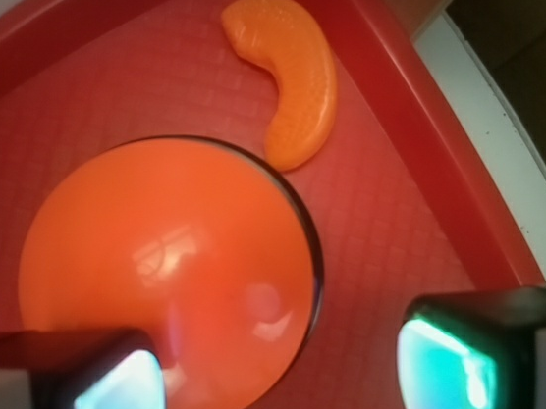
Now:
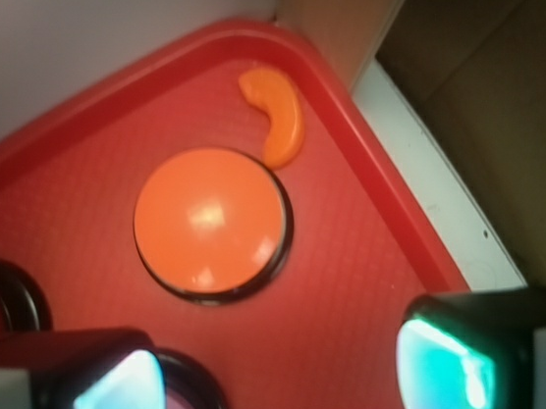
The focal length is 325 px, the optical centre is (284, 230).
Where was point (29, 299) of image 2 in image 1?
out of view
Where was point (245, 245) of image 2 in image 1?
[244, 337]
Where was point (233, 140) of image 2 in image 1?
[213, 122]
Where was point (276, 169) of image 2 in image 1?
[288, 171]
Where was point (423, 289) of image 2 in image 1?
hidden
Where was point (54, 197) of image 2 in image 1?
out of view
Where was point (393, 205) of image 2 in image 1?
[480, 233]
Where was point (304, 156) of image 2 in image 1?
[334, 149]
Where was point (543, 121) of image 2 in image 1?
out of view
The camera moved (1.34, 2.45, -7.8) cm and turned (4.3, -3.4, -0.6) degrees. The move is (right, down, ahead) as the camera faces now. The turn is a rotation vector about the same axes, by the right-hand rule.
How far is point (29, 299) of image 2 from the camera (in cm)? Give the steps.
Same point in image 1: out of view, so can't triangulate
Depth ≈ 16.7 cm
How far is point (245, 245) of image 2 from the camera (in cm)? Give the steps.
Same point in image 1: (244, 337)
Lens distortion: small
With the camera's turn undone = (244, 337) rotated by (-4.3, 3.4, 0.6) degrees = (261, 364)
Disparity in y = 364 − 245 = 119 px
Pixels from centre = 364 − 230 = 134 px
Depth = (focal length × move down − pixels from centre × move ahead) ÷ disparity = (325 × 2.45 − 134 × (-7.8)) ÷ 119 = (796.25 − (-1045.2)) ÷ 119 = 1841.45 ÷ 119 = 15.5 cm
